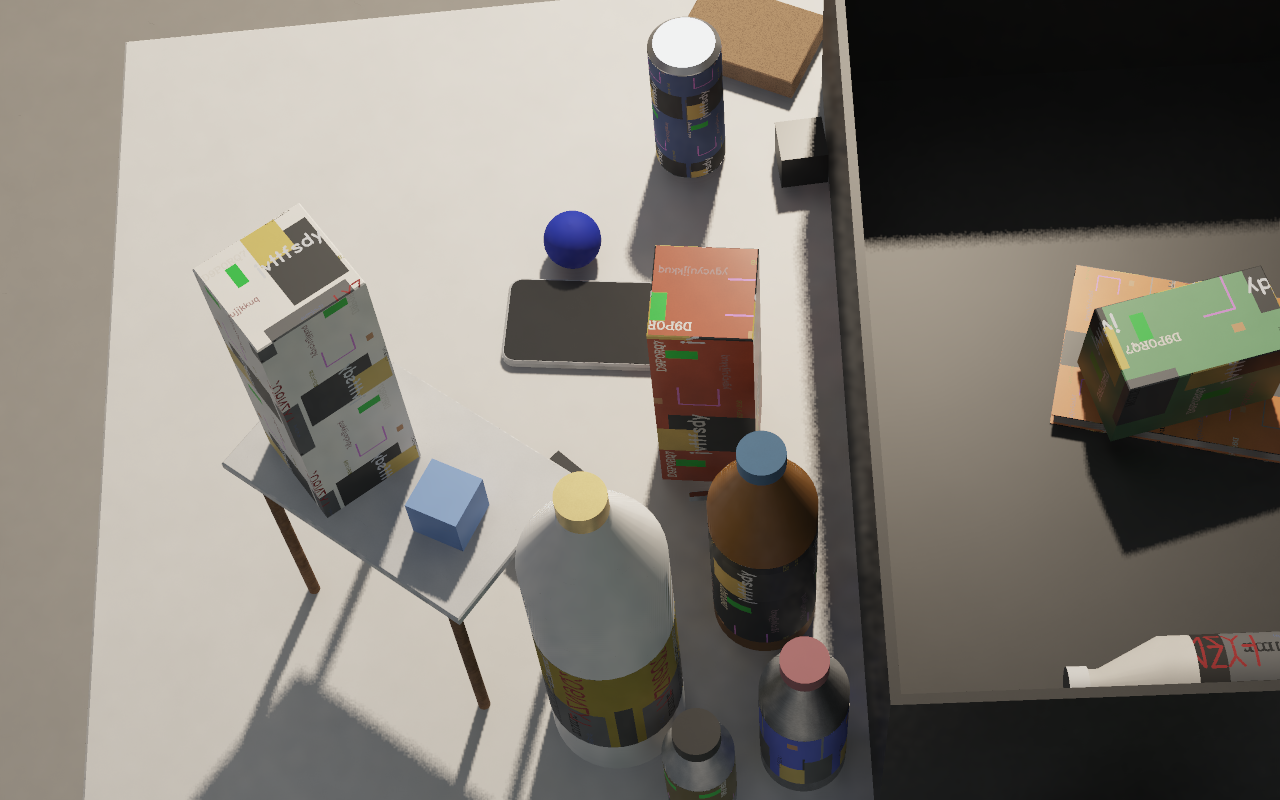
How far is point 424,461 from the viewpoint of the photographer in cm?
131.4

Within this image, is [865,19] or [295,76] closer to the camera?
[865,19]

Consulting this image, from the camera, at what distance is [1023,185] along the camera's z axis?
1607 millimetres

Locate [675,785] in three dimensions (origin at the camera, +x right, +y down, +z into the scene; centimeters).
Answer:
(2.2, 23.9, 133.5)

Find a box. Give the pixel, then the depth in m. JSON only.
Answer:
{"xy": [311, 357], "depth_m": 1.161}

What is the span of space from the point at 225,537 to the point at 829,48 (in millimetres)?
549

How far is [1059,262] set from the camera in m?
1.572

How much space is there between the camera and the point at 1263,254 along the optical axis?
1.565 metres

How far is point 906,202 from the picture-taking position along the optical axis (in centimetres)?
160.6

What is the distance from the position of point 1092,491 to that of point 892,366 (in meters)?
0.167

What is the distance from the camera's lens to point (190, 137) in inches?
66.10

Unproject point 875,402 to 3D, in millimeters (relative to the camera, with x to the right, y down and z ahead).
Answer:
(140, 1, 1278)

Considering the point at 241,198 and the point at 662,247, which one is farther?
the point at 241,198

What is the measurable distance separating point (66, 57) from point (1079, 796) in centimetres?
198.5

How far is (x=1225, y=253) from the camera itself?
1.568m

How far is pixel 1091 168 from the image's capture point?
161.1cm

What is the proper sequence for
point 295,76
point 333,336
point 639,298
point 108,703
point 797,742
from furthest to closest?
1. point 295,76
2. point 639,298
3. point 108,703
4. point 797,742
5. point 333,336

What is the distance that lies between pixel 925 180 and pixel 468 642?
52.9 cm
